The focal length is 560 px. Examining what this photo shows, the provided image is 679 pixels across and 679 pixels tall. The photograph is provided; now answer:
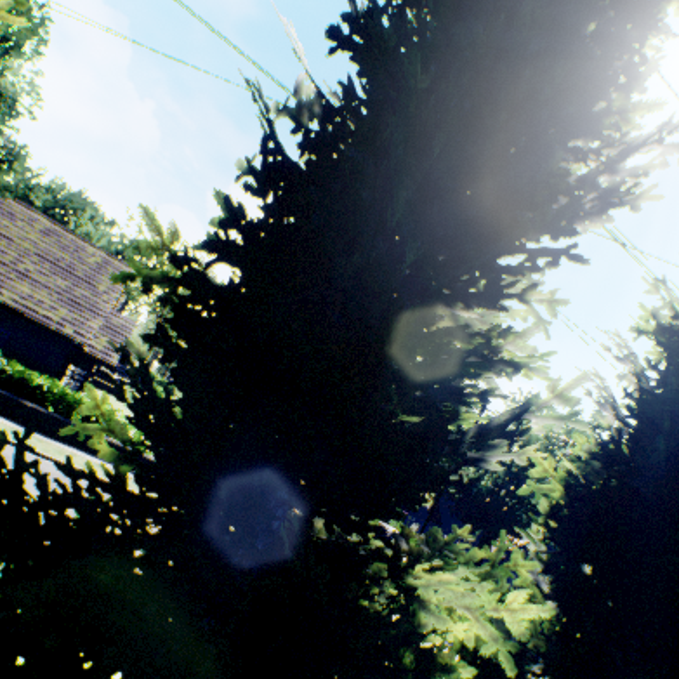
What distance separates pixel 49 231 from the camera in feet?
87.6

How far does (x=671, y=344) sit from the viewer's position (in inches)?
294

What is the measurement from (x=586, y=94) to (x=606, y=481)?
5452 mm

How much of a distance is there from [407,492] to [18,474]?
9.56ft

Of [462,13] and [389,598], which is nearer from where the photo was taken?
[389,598]

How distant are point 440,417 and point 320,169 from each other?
8.39ft

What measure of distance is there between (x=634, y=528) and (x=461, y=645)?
260cm

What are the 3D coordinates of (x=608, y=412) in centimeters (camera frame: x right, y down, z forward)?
(407, 114, 819)

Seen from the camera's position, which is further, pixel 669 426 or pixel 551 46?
pixel 669 426

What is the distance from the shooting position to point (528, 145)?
4600mm

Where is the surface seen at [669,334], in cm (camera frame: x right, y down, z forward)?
(459, -3, 767)

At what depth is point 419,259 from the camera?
213 inches

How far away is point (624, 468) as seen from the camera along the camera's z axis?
24.7 feet

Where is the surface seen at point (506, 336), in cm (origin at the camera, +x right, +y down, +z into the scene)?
(124, 0, 411)

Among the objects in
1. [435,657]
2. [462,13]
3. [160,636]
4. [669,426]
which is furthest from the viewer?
[669,426]

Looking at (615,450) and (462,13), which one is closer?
(462,13)

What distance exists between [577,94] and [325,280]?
2.35 meters

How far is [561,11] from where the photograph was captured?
5.07 meters

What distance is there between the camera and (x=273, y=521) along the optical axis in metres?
5.03

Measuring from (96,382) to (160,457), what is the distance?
5063cm

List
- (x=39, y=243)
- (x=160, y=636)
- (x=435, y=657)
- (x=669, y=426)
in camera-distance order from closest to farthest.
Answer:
(x=160, y=636) → (x=435, y=657) → (x=669, y=426) → (x=39, y=243)

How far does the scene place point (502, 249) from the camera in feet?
14.8

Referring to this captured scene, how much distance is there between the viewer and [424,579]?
4293mm
